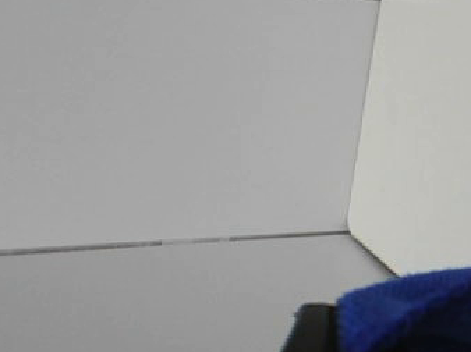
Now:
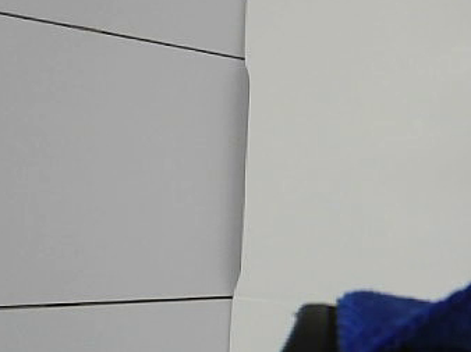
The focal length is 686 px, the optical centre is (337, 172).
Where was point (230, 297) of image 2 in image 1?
[378, 4]
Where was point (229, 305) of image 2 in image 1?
[376, 12]
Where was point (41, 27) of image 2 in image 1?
out of view
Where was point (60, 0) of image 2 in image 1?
out of view
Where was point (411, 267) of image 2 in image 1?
out of view
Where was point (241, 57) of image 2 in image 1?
out of view
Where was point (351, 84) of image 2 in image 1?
out of view
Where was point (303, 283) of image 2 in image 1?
out of view
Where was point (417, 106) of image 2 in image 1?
out of view
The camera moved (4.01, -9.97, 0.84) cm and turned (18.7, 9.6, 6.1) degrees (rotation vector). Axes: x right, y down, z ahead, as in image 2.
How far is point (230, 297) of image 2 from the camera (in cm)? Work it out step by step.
Match in image 1: (378, 4)
Lens distortion: small
With the camera's turn undone = (378, 4) rotated by (-18.7, -9.6, -6.1) degrees = (256, 234)
Disparity in y = 234 - 297 = -63 px
Pixels from centre = 234 - 172 = 62 px
Depth = (focal length × move down - pixels from centre × move ahead) / disparity = (686 × (-9.97) - 62 × 0.84) / (-63) = (-6839.42 - 52.08) / (-63) = -6891.5 / (-63) = 109.4 cm
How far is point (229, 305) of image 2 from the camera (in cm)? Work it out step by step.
Match in image 1: (376, 12)
Lens distortion: small
With the camera's turn undone = (376, 12) rotated by (-18.7, -9.6, -6.1) degrees = (255, 242)
Disparity in y = 242 - 305 = -63 px
Pixels from centre = 242 - 172 = 70 px
Depth = (focal length × move down - pixels from centre × move ahead) / disparity = (686 × (-9.97) - 70 × 0.84) / (-63) = (-6839.42 - 58.8) / (-63) = -6898.22 / (-63) = 109.5 cm
